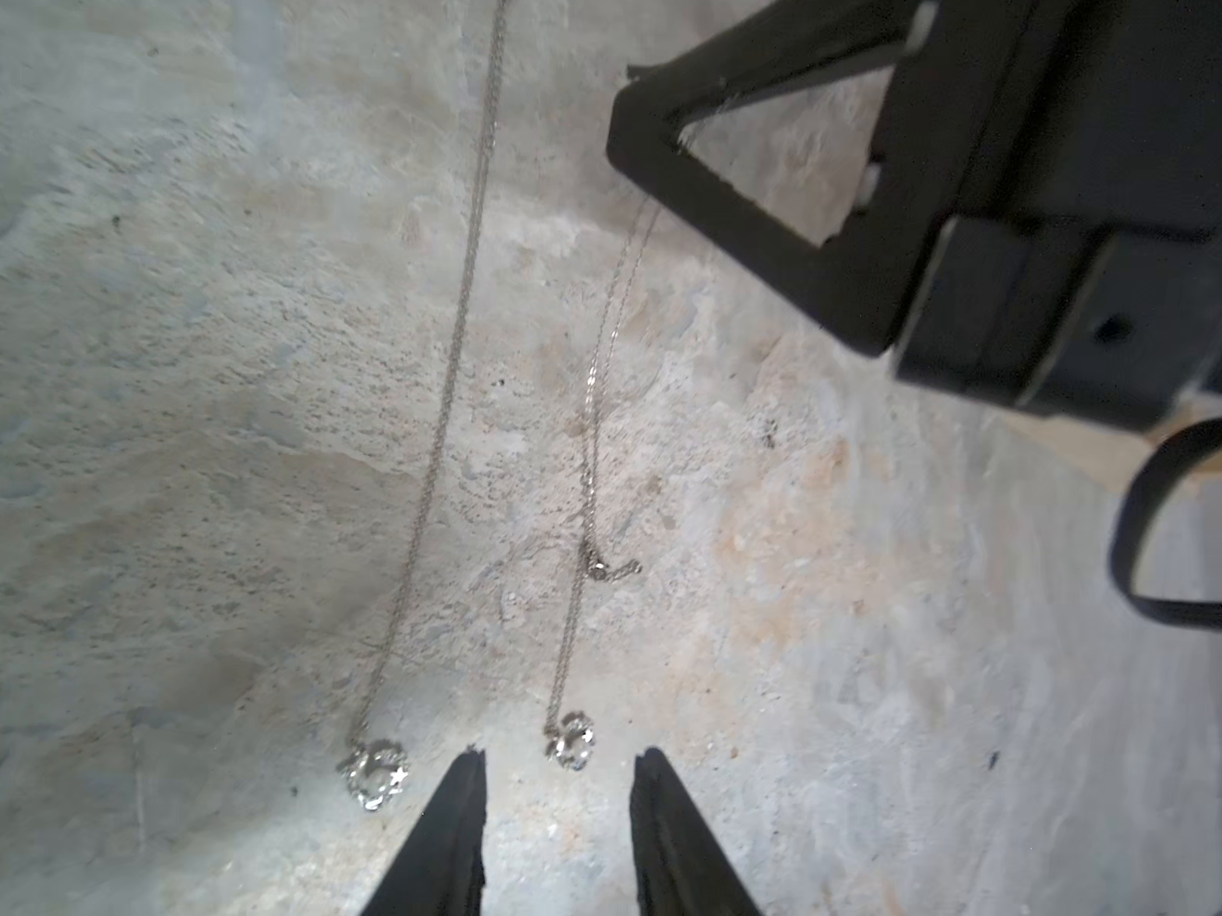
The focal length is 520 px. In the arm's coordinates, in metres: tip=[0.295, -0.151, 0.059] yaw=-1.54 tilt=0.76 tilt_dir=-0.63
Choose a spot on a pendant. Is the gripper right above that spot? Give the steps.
Pendant: pixel (569, 738)
Going straight down, the gripper lands at: (465, 696)
Gap right in the picture ≈ 0.033 m
Gap up in the picture ≈ -0.015 m
Picture right, in the arm's axes = (cos(yaw), sin(yaw)) = (cos(-1.54), sin(-1.54)) = (0.031, -1.000)
Picture up, in the arm's axes = (-sin(yaw), cos(yaw)) = (1.000, 0.031)
Move = gap right × picture right + gap up × picture up = 0.033 × (0.031, -1.000) + (-0.015) × (1.000, 0.031) = (-0.014, -0.033) m
Goal = tip + move = (0.295, -0.151) + (-0.014, -0.033) = (0.281, -0.184) m
Length of the move = √((-0.014)² + (-0.033)²) = 0.036 m
Lined up (within 0.02 m)? 0.036 ≥ 0.02, so no
